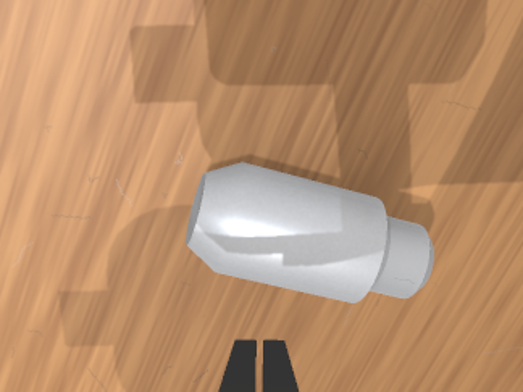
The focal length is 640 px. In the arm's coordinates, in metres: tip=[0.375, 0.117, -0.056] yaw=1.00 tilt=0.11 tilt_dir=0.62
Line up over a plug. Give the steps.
Plug: pixel (305, 236)
Where the gripper would land: (243, 259)
Offset right in the picture ≈ 0.011 m
Offset up in the picture ≈ 0.005 m
Picture right, in the arm's axes = (cos(yaw), sin(yaw)) = (cos(1.00), sin(1.00)) = (0.540, 0.841)
Picture up, in the arm's axes = (-sin(yaw), cos(yaw)) = (-0.841, 0.540)
Move = offset right × picture right + offset up × picture up = 0.011 × (0.540, 0.841) + 0.005 × (-0.841, 0.540) = (0.002, 0.012) m
Target = tip + move = (0.375, 0.117) + (0.002, 0.012) = (0.377, 0.129) m
Distance to move = √(0.002² + 0.012²) = 0.012 m
Lined up before the move (within 0.02 m)? 0.012 < 0.02, so yes
